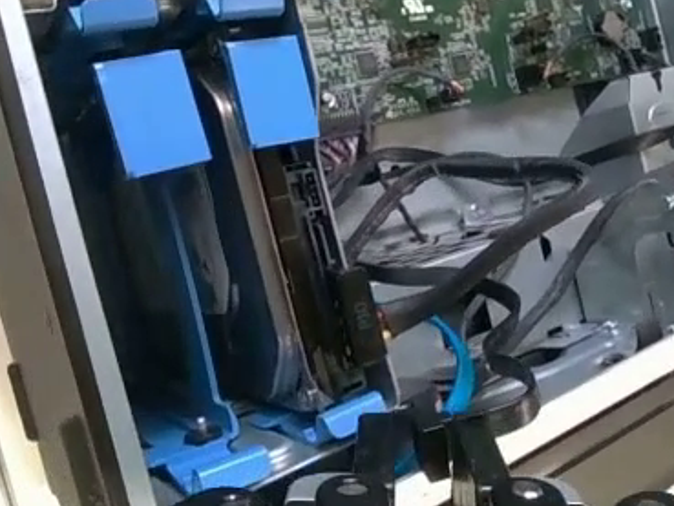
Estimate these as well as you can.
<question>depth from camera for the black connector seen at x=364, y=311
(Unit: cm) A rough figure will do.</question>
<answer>Roughly 18 cm.</answer>
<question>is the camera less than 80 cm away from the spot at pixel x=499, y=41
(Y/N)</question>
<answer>Y.</answer>
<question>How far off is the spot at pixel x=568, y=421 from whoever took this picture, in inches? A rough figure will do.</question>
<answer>Roughly 8 in.</answer>
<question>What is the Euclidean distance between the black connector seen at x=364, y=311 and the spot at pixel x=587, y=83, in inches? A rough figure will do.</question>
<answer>Roughly 12 in.</answer>
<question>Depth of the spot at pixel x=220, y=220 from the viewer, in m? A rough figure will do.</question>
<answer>Roughly 0.19 m.</answer>
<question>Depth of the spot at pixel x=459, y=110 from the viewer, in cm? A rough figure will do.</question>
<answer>Roughly 39 cm.</answer>
